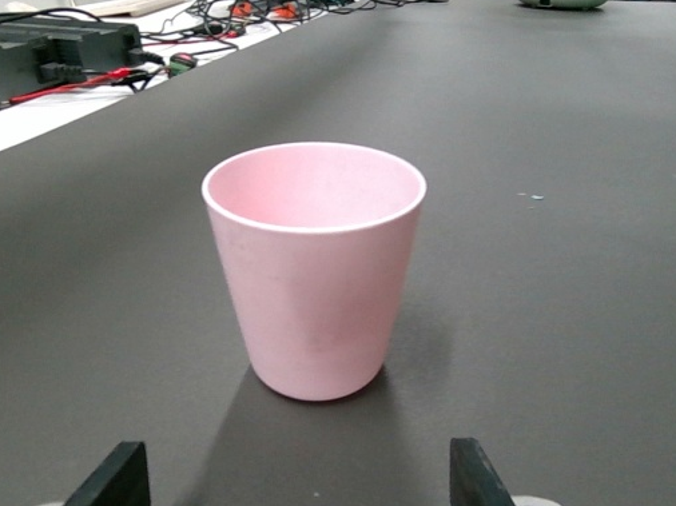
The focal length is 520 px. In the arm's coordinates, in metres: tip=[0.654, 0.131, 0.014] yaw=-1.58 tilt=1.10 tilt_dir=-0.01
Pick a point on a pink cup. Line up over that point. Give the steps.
Pink cup: pixel (298, 281)
Spot straight below the gripper: (303, 490)
Offset right in the image ≈ 0.001 m
Offset up in the image ≈ 0.028 m
Image right, in the arm's axes = (cos(yaw), sin(yaw)) = (cos(-1.58), sin(-1.58)) = (-0.009, -1.000)
Image up, in the arm's axes = (-sin(yaw), cos(yaw)) = (1.000, -0.009)
Move = offset right × image right + offset up × image up = 0.001 × (-0.009, -1.000) + 0.028 × (1.000, -0.009) = (0.028, -0.001) m
Target = tip + move = (0.654, 0.131) + (0.028, -0.001) = (0.682, 0.130) m
Distance to move = √(0.028² + (-0.001)²) = 0.028 m
Lined up to begin with (within 0.02 m)? 0.028 ≥ 0.02, so no
